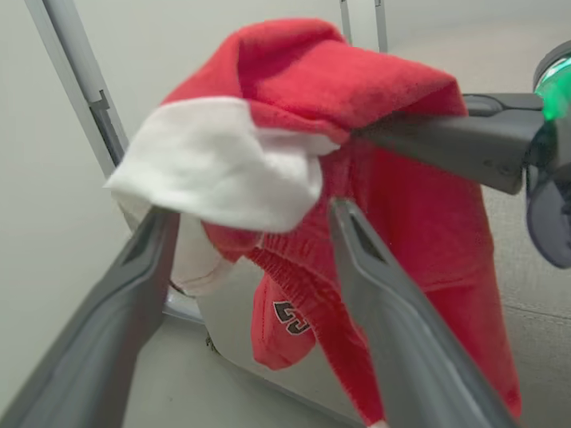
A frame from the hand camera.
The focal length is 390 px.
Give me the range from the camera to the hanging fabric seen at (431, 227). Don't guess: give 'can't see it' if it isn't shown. about 172 mm
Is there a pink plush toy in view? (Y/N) N
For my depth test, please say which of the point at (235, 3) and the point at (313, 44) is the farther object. the point at (235, 3)
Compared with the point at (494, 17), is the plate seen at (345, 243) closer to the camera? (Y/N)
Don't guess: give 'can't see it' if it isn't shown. can't see it
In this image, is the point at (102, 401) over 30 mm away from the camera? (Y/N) Y
